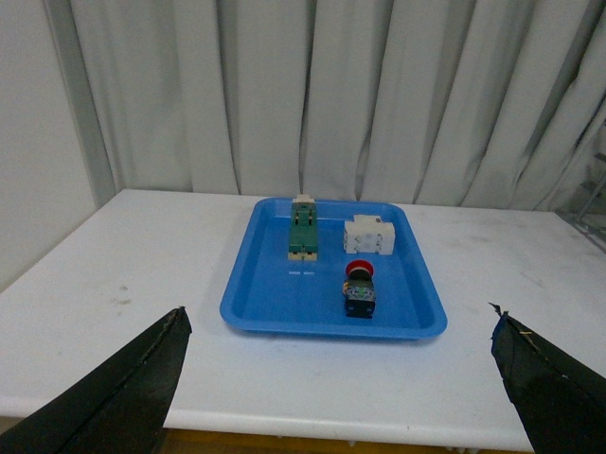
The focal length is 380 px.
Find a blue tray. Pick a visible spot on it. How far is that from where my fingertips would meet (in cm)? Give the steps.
Where the fingertips would meet: at (335, 312), depth ~ 10.2 cm
Blue tray: at (280, 295), depth ~ 49.6 cm
Forward = object depth - fingertip depth = 49.6 - 10.2 = 39.4 cm
Right of the fingertips ~ -3.7 cm
Down from the fingertips ~ 6.1 cm
Straight-line distance = sqrt(forward**2 + right**2 + down**2) = sqrt(39.4**2 + (-3.7)**2 + 6.1**2) = 40.0 cm
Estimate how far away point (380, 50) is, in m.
0.583
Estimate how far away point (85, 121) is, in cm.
64.7
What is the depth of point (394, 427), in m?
0.347
